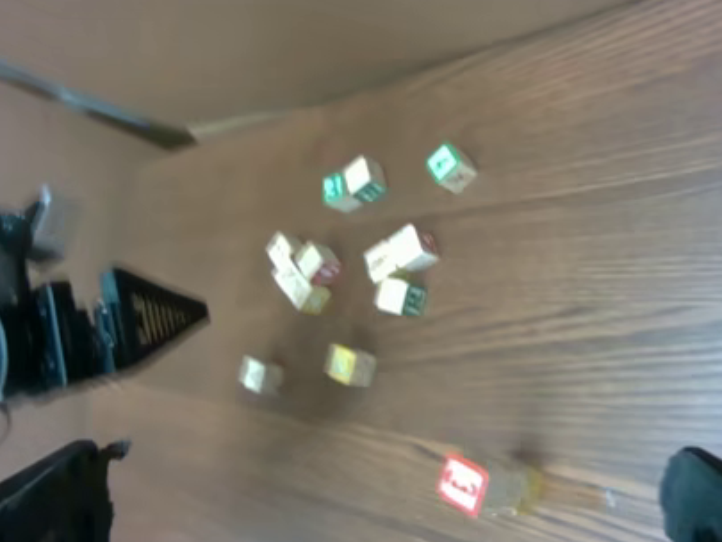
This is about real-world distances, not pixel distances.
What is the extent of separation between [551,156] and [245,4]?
335 millimetres

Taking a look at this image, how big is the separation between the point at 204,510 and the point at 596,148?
59.4cm

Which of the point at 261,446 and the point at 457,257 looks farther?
the point at 261,446

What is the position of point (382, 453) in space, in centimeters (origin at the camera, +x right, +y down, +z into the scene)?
(2.1, 17.0, 54.0)

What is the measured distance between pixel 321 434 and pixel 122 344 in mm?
294

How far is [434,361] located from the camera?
0.52 m

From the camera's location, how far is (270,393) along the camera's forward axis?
0.66 m

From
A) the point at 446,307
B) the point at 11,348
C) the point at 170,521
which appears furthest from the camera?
the point at 170,521

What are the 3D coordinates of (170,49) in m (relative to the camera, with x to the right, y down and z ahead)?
(-0.228, -0.268, 0.710)

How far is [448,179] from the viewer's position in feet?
1.72

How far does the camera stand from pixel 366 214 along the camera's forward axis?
0.62m

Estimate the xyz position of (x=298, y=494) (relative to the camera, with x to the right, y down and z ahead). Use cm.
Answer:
(-6.3, 23.0, 60.3)

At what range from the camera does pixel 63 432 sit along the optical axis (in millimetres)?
1027

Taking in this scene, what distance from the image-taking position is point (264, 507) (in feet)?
2.08

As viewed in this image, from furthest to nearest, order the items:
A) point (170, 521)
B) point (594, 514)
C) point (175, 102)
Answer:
point (175, 102) > point (170, 521) > point (594, 514)

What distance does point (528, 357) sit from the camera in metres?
0.46

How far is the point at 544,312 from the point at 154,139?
2.904 feet

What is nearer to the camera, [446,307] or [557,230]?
[557,230]

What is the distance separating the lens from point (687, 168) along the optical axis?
15.86 inches

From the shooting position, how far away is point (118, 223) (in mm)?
1067

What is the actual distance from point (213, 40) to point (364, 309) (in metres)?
0.35

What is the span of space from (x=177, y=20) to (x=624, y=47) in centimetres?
45.9
